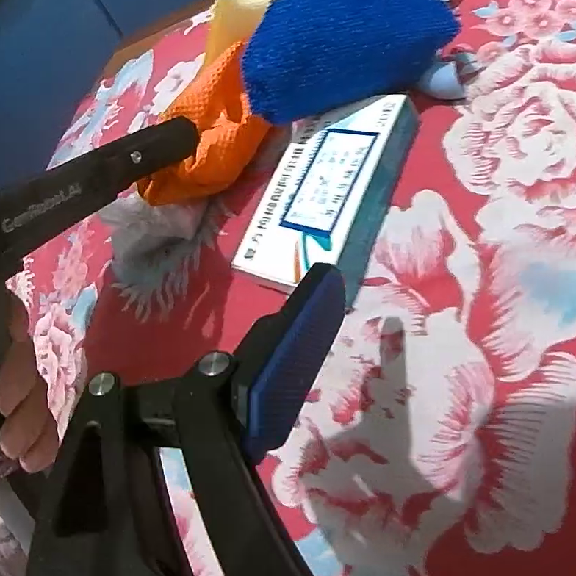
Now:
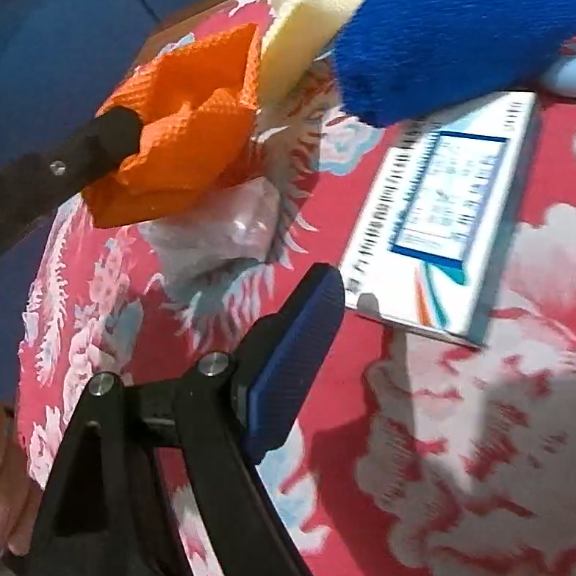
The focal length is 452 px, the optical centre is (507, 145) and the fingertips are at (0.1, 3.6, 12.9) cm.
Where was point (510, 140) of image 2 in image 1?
[380, 134]
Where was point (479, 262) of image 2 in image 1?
[343, 233]
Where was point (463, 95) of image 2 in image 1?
[347, 98]
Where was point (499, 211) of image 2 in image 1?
[364, 192]
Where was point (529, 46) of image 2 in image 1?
[400, 55]
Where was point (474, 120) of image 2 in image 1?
[355, 118]
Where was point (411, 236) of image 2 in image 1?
[296, 213]
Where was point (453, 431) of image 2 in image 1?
[325, 382]
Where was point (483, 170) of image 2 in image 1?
[356, 159]
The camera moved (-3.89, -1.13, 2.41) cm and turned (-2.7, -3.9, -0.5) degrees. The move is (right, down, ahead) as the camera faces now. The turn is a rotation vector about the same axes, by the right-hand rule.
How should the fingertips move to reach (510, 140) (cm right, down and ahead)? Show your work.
Same point in image 1: (380, 134)
Lens distortion: small
With the camera's turn undone = (380, 134) rotated by (2.7, 3.9, 0.5) degrees = (413, 112)
Parallax in x = 413 − 510 = -97 px
Pixels from centre = 413 − 507 = -94 px
Depth = (focal length × move right − pixels from centre × move ahead) / parallax = (452 × (-3.89) − (-94) × 2.41) / (-97) = (-1758.28 − (-226.54)) / (-97) = -1531.74 / (-97) = 15.8 cm
Right of the camera = (x − centre x) × depth / focal length = (510 − 507) × 15.8 / 452 = 0.1 cm
Down from the camera = (y − centre y) × depth / focal length = (140 − 145) × 15.8 / 452 = -0.2 cm
From the fingertips = (right, down, depth) − fingertips = (0.1, -0.2, 15.8) − (0.1, 3.6, 12.9) = (0.0, -3.8, 2.9) cm
Between the fingers? no
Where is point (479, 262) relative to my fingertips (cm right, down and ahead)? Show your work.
Same point in image 1: (343, 233)
Lens distortion: too large to triangulate
Depth ≈ 12.8 cm
Right of the camera = (x − centre x) × depth / focal length = (479 − 507) × 12.8 / 452 = -0.8 cm
Down from the camera = (y − centre y) × depth / focal length = (262 − 145) × 12.8 / 452 = 3.3 cm
From the fingertips = (right, down, depth) − fingertips = (-0.8, 3.3, 12.8) − (0.1, 3.6, 12.9) = (-0.9, -0.3, -0.1) cm
Between the fingers? yes
